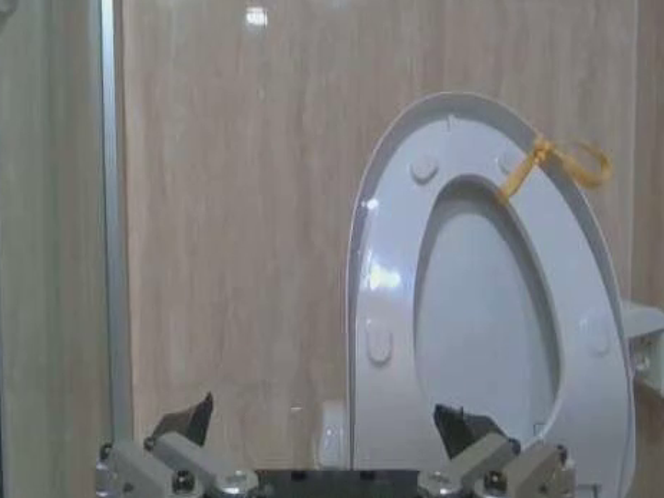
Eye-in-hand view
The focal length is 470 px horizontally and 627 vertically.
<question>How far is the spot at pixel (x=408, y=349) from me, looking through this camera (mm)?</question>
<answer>615 mm</answer>
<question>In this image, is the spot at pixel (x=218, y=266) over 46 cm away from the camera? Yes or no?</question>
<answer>Yes</answer>
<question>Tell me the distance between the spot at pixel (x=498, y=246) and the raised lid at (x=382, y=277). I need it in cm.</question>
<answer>19.7 cm</answer>
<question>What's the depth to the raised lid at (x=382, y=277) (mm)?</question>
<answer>635 mm</answer>
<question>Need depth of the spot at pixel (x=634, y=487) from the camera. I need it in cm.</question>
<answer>102.1 cm</answer>
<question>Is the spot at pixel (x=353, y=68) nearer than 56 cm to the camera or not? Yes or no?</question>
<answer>No</answer>
